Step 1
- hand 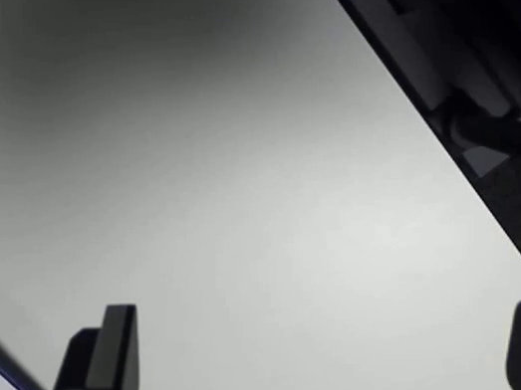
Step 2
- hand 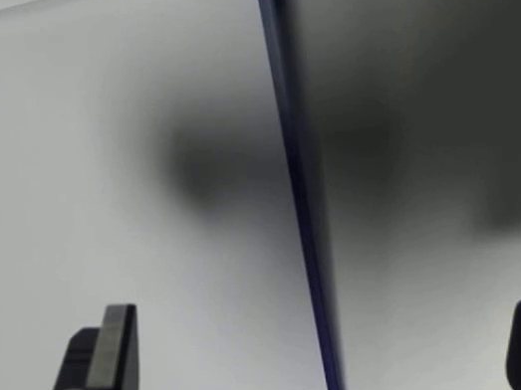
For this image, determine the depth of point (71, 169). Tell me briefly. The distance between the lens and point (71, 169) is 253 mm.
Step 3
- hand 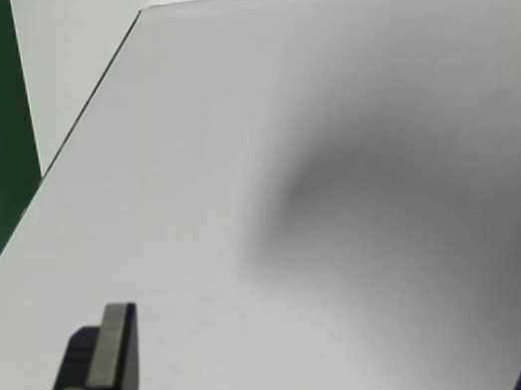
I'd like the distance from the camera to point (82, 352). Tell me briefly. The range from the camera to point (82, 352) is 132 mm.
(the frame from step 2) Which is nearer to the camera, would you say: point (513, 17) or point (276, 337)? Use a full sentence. The nearer to the camera, of point (513, 17) and point (276, 337), is point (513, 17).
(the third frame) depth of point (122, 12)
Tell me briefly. Point (122, 12) lies at roughly 400 mm from the camera.
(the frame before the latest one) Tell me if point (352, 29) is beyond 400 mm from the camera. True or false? false
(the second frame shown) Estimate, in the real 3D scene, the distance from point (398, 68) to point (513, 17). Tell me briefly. distance from point (398, 68) to point (513, 17) is roughly 32 mm
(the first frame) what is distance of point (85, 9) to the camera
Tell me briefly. Point (85, 9) is at a depth of 360 mm.
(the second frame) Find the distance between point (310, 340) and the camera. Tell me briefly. Along the camera's viewing axis, point (310, 340) is 233 mm out.
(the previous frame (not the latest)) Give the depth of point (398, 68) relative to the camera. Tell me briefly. From the lens, point (398, 68) is about 207 mm away.
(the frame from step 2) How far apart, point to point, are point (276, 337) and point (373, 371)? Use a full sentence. The segment joining point (276, 337) and point (373, 371) has a length of 35 mm.
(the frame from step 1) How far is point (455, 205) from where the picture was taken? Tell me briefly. The picture puts point (455, 205) at a depth of 389 mm.
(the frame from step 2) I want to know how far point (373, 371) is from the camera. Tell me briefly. The camera's distance to point (373, 371) comes out to 227 mm.
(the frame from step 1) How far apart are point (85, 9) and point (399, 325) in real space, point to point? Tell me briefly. The 3D distance between point (85, 9) and point (399, 325) comes to 247 mm.
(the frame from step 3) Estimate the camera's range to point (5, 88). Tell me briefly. In camera coordinates, point (5, 88) has a depth of 578 mm.
